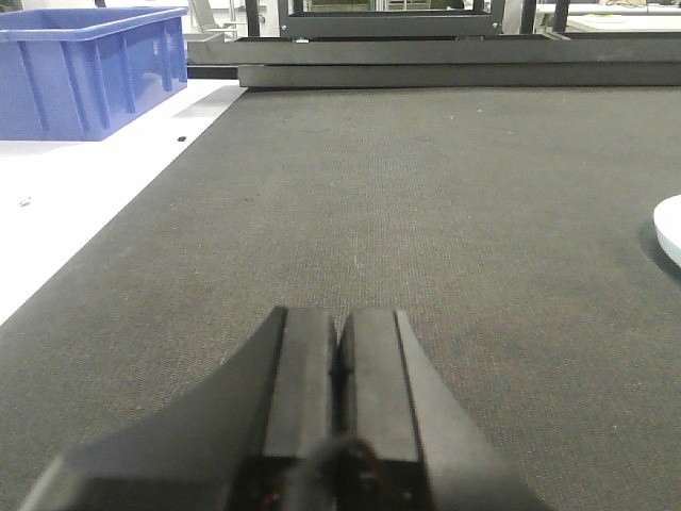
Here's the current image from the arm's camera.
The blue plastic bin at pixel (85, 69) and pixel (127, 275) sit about 509 mm from each other.
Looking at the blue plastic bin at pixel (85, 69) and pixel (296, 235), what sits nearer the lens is pixel (296, 235).
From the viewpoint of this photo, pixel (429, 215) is 491 mm away.
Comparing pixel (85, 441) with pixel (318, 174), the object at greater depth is pixel (318, 174).
